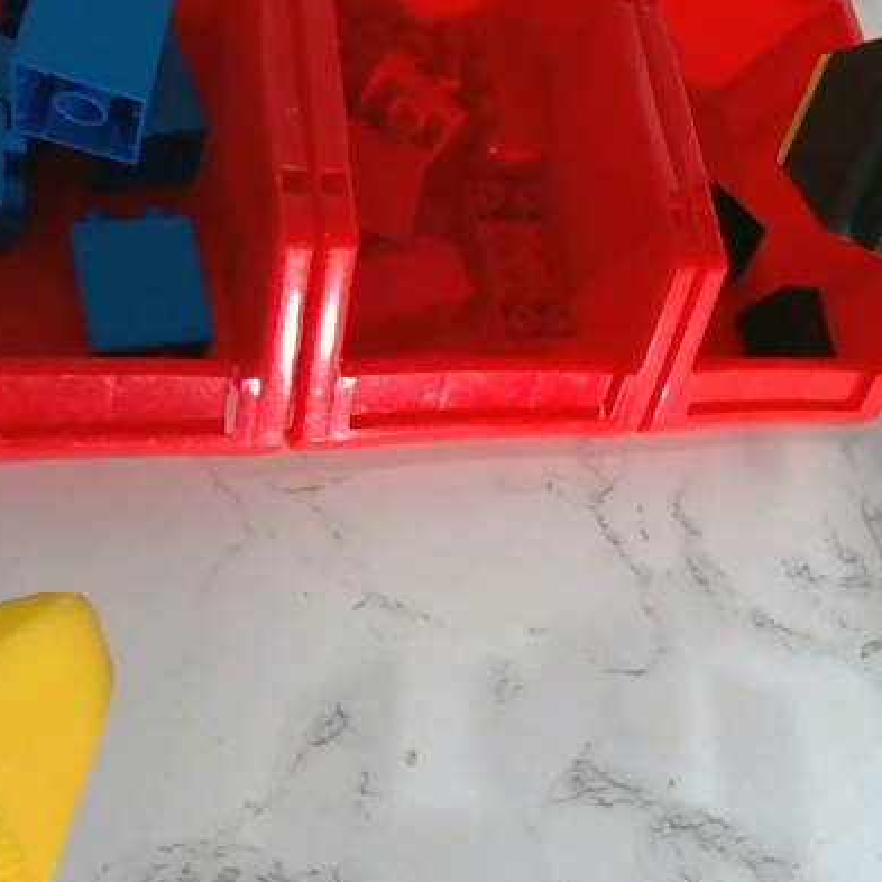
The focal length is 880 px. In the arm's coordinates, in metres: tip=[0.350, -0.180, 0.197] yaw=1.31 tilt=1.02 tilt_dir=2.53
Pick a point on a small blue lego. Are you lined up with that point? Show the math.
Small blue lego: pixel (173, 142)
Going straight down, the gripper lands at: (227, 706)
Gap right in the picture: about -0.044 m
Gap up in the picture: about 0.158 m
Picture right, in the arm's axes = (cos(yaw), sin(yaw)) = (cos(1.31), sin(1.31)) = (0.258, 0.966)
Picture up, in the arm's axes = (-sin(yaw), cos(yaw)) = (-0.966, 0.258)
Move = gap right * picture right + gap up * picture up = -0.044 * (0.258, 0.966) + 0.158 * (-0.966, 0.258) = (-0.164, -0.002) m
Target = tip + move = (0.350, -0.180) + (-0.164, -0.002) = (0.186, -0.182) m
Length of the move = sqrt((-0.164)^2 + (-0.002)^2) = 0.164 m
Lined up (within 0.02 m)? 0.164 >= 0.02, so no
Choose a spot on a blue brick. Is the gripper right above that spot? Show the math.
Blue brick: pixel (95, 23)
Going straight down, the gripper lands at: (227, 706)
Gap right in the picture: about -0.069 m
Gap up in the picture: about 0.160 m
Picture right, in the arm's axes = (cos(yaw), sin(yaw)) = (cos(1.31), sin(1.31)) = (0.258, 0.966)
Picture up, in the arm's axes = (-sin(yaw), cos(yaw)) = (-0.966, 0.258)
Move = gap right * picture right + gap up * picture up = -0.069 * (0.258, 0.966) + 0.160 * (-0.966, 0.258) = (-0.172, -0.025) m
Target = tip + move = (0.350, -0.180) + (-0.172, -0.025) = (0.178, -0.205) m
Length of the move = sqrt((-0.172)^2 + (-0.025)^2) = 0.174 m
Lined up (within 0.02 m)? 0.174 >= 0.02, so no
